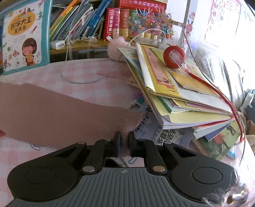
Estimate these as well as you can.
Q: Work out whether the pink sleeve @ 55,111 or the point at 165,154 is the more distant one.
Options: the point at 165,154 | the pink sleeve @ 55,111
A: the pink sleeve @ 55,111
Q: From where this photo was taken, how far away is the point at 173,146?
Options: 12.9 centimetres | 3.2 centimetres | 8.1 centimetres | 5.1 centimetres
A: 8.1 centimetres
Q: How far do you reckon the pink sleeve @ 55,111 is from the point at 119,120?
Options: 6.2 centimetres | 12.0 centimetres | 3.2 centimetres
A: 12.0 centimetres
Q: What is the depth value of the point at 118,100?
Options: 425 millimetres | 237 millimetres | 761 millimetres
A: 237 millimetres
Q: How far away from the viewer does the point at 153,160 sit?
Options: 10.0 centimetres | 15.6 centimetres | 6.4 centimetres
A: 6.4 centimetres
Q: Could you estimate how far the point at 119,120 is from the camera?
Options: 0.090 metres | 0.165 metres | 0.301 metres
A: 0.165 metres
